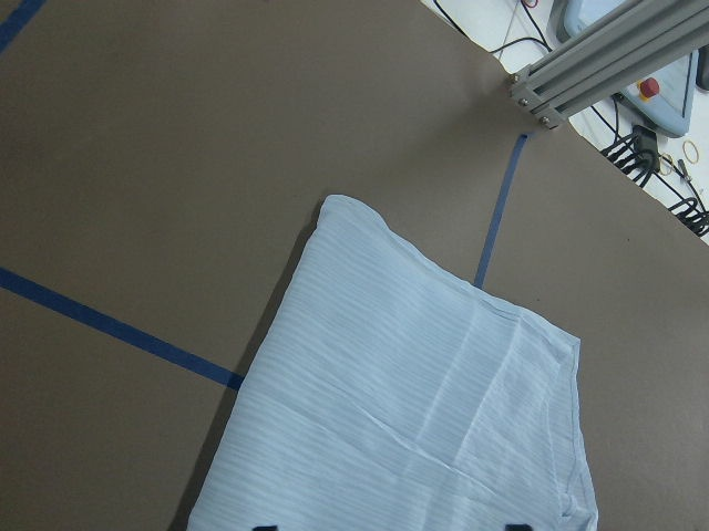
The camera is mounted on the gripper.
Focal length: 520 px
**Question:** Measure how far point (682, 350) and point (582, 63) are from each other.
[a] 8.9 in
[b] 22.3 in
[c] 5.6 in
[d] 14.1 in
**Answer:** d

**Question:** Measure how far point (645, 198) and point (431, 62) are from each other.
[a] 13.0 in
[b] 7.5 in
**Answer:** a

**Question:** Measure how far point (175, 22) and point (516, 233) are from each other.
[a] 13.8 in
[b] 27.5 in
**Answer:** a

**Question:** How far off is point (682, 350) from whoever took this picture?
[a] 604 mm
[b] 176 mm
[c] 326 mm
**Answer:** a

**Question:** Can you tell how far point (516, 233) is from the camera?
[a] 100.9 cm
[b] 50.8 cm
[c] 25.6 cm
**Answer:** b

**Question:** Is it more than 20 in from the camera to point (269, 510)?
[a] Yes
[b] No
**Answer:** b

